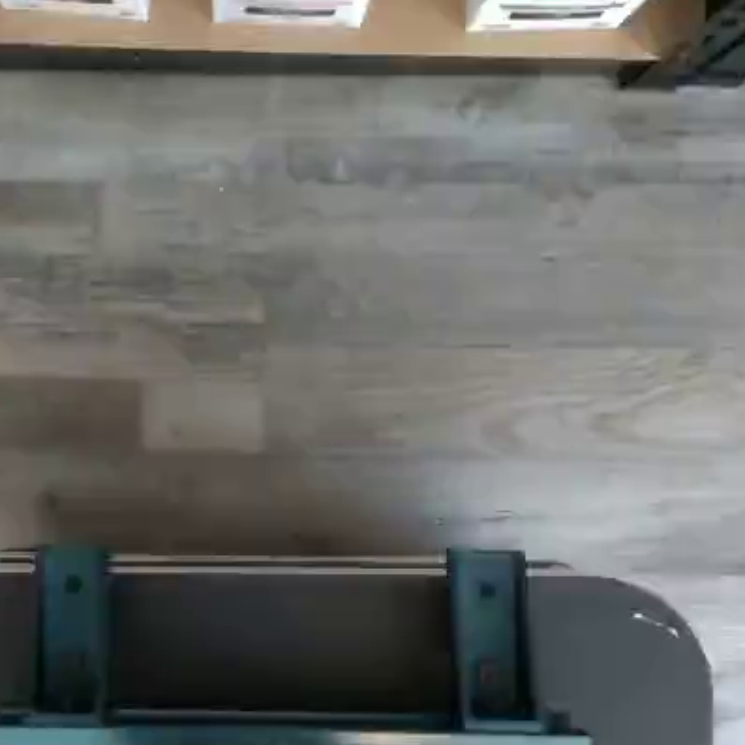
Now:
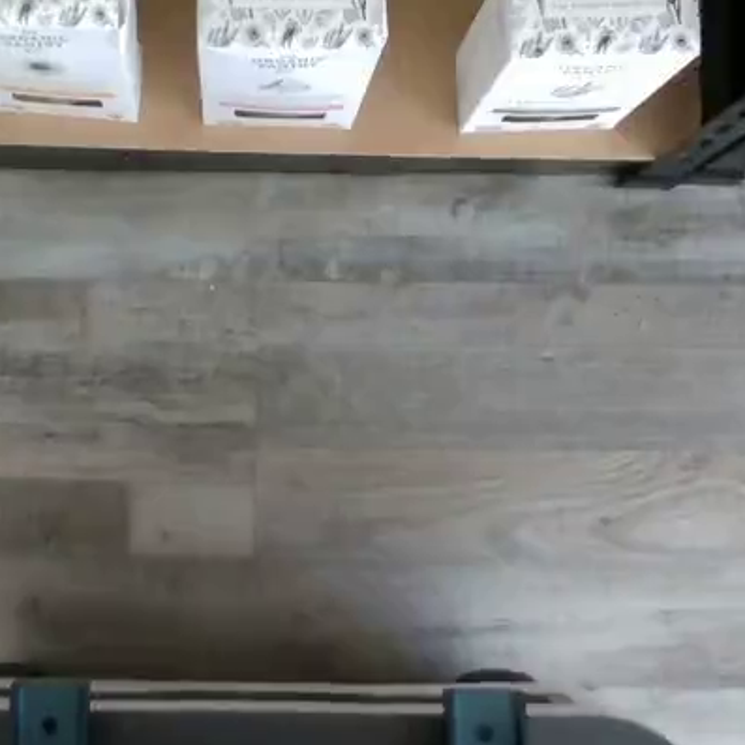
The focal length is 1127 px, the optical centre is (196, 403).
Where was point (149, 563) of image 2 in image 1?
[160, 459]
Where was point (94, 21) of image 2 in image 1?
out of view
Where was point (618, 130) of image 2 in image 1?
[623, 28]
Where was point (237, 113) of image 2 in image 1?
[247, 10]
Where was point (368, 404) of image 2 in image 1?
[375, 303]
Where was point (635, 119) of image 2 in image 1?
[640, 16]
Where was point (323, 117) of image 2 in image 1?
[333, 13]
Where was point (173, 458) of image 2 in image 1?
[184, 357]
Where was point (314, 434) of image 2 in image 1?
[321, 333]
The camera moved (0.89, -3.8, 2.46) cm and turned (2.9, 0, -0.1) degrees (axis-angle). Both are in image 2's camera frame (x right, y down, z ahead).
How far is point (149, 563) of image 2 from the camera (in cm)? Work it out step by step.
In image 1: (160, 459)
Lens distortion: small
Corrected for the turn = (160, 459) rotated by (-2.9, 0, 0.1) degrees = (160, 516)
Shift in y = 516 - 563 = -47 px
Pixels from centre = 516 - 403 = 113 px
Depth = (focal length * move down - pixels from centre * move ahead) / shift = (1127 * (-3.8) - 113 * 2.46) / (-47) = (-4282.6 - 277.98) / (-47) = -4560.58 / (-47) = 97.0 cm
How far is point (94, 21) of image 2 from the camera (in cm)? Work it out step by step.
In image 1: out of view, so can't triangulate
Depth by eye ≈ 73.3 cm
